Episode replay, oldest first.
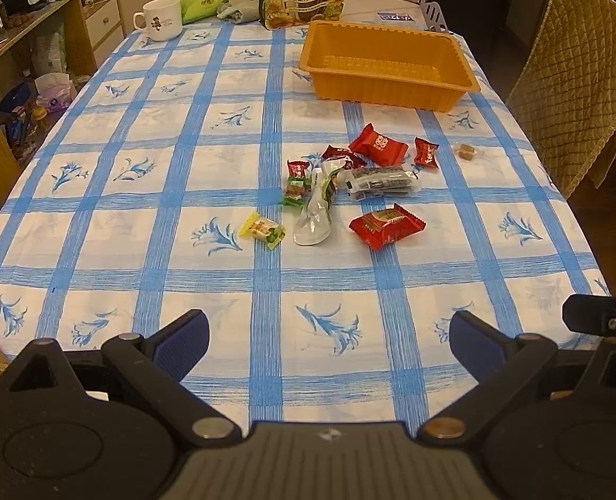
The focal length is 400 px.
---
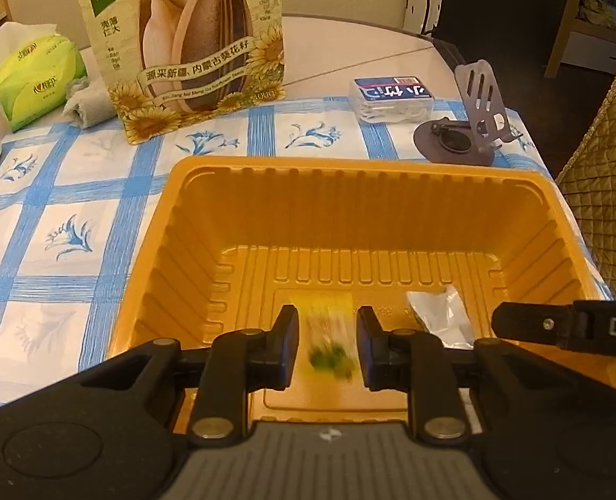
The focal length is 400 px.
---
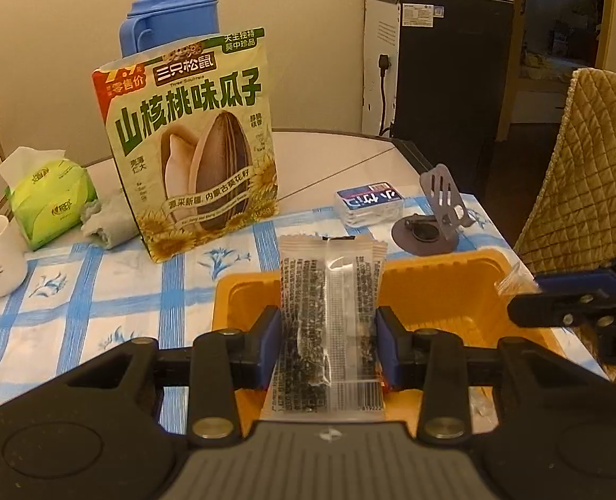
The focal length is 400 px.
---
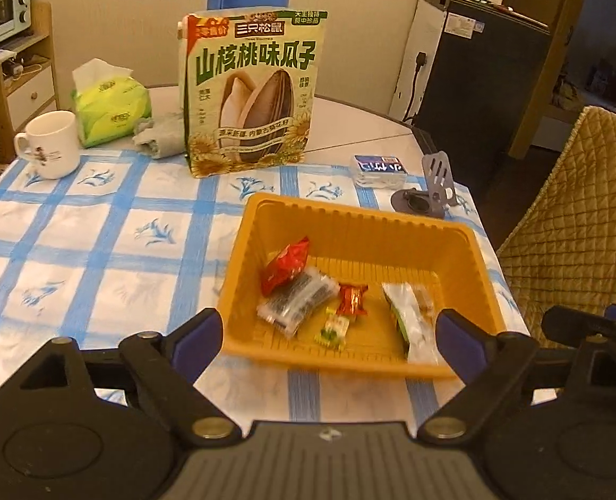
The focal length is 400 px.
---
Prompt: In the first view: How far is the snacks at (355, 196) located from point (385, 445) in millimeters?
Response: approx. 409 millimetres

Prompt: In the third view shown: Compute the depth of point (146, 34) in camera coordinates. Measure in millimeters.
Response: approx. 400 millimetres

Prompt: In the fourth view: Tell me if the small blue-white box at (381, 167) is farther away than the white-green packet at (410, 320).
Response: yes

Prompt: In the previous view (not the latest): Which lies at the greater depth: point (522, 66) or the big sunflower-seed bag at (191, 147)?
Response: point (522, 66)

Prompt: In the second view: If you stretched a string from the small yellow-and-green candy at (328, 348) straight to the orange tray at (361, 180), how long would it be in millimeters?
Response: approx. 114 millimetres

